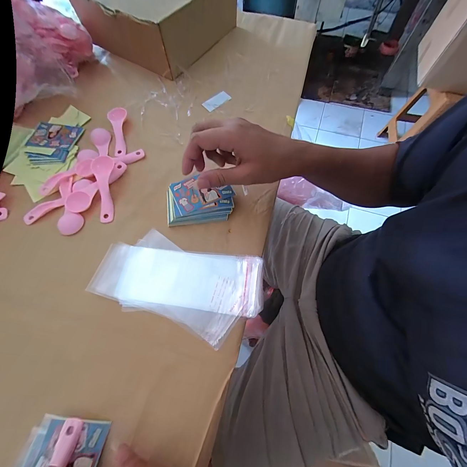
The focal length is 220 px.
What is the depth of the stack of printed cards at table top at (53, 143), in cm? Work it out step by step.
Edges: (24, 152), (84, 130)
Actual size across the view ~ 11.8 cm
Apparent size = sqrt((84 - 24)**2 + (152 - 130)**2) = 64 px
Distance from the camera = focal length * actual size / apparent size = 220 * 11.8 / 64 = 40.6 cm
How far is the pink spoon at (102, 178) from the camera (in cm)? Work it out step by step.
Edges: (102, 155), (102, 222)
Actual size across the view ~ 10.9 cm
Apparent size = 222 - 155 = 67 px
Distance from the camera = focal length * actual size / apparent size = 220 * 10.9 / 67 = 35.8 cm
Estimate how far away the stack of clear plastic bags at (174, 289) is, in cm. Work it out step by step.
Edges: (111, 245), (259, 311)
Actual size across the view ~ 22.1 cm
Apparent size = sqrt((259 - 111)**2 + (311 - 245)**2) = 162 px
Distance from the camera = focal length * actual size / apparent size = 220 * 22.1 / 162 = 30.0 cm
